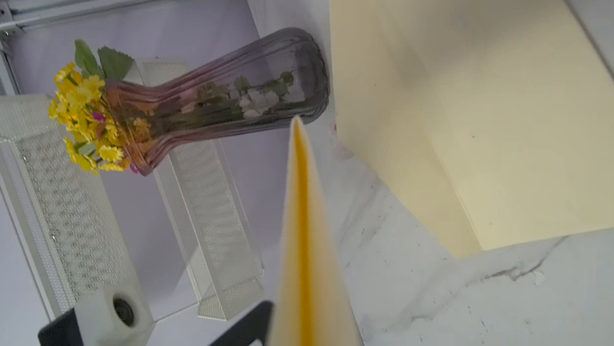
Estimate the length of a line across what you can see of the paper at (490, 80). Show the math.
Physical span ≈ 13.6 cm
Edges: (364, 159), (580, 26)
Span in pixels = √((580 - 364)² + (159 - 26)²) = 254 px
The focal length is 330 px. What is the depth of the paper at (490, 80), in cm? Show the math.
Depth = focal length × physical span / span in pixels = 330 × 13.6 / 254 = 17.7 cm
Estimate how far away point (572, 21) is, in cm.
13.4
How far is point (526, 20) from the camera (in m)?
0.15
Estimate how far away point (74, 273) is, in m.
0.45
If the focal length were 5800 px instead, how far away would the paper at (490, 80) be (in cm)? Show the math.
Depth = focal length × physical span / span in pixels = 5800 × 13.6 / 254 = 310.6 cm
